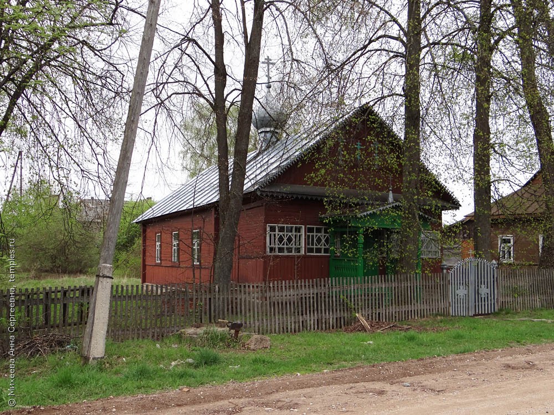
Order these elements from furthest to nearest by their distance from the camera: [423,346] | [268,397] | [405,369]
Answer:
1. [423,346]
2. [405,369]
3. [268,397]

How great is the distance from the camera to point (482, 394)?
6.21m

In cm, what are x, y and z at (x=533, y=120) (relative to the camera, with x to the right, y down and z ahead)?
(825, -281, 1559)

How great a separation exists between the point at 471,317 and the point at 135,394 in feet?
33.3

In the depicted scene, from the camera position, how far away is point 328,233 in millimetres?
17422

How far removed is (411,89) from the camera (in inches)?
536

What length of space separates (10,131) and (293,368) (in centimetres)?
721

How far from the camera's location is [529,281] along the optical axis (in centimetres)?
1554

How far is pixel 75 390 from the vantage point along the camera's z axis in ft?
21.1

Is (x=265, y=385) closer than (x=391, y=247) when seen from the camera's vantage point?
Yes

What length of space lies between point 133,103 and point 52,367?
4.38 metres

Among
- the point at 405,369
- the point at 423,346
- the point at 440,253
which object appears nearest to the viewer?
the point at 405,369

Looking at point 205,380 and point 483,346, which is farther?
point 483,346

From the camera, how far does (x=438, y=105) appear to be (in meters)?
12.6

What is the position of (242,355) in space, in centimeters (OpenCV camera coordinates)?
(-61, 262, 856)

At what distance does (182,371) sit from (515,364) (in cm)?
552

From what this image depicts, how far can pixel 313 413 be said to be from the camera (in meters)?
5.48

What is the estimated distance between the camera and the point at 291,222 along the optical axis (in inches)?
651

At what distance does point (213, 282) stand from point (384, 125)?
24.7ft

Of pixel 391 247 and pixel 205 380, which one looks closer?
pixel 205 380

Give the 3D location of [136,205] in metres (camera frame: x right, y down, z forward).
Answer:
(-3.13, -0.06, 10.80)

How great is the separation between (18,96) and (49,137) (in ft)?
3.35

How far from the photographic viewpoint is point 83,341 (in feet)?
24.8
